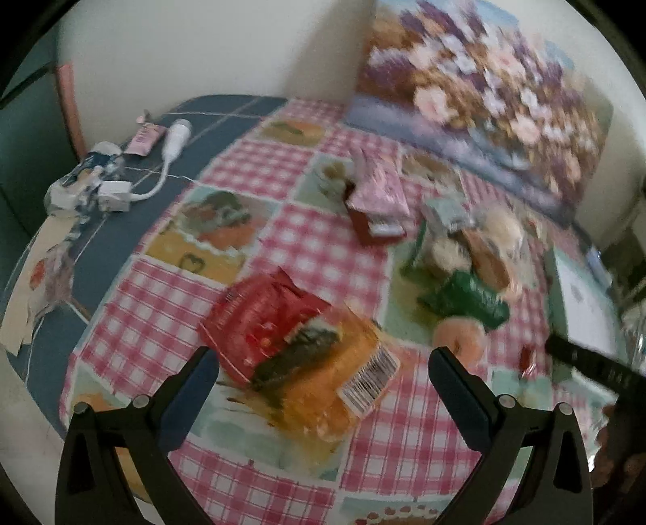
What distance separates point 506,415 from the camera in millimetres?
52

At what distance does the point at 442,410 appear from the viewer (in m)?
0.17

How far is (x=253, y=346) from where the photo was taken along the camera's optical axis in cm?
14.8

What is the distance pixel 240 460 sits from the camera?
0.418 feet

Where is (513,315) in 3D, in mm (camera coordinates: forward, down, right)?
(225, 45, 226)

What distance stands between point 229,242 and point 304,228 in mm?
77

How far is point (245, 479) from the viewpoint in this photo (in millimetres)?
120

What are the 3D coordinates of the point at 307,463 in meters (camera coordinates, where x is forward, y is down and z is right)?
(0.133, 0.126, -0.010)

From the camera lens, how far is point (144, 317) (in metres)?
0.17

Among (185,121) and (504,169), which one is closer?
(185,121)

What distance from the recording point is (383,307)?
21.2 centimetres

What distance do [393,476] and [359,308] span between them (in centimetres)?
14.3

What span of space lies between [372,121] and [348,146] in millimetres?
109

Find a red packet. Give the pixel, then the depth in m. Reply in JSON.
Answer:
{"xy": [263, 319], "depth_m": 0.159}

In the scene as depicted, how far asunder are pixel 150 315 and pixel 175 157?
0.831 ft

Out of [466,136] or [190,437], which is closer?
[190,437]

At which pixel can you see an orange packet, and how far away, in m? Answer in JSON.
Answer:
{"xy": [334, 383], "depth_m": 0.128}

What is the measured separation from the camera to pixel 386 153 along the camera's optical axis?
366mm

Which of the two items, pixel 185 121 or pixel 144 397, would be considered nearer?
pixel 144 397
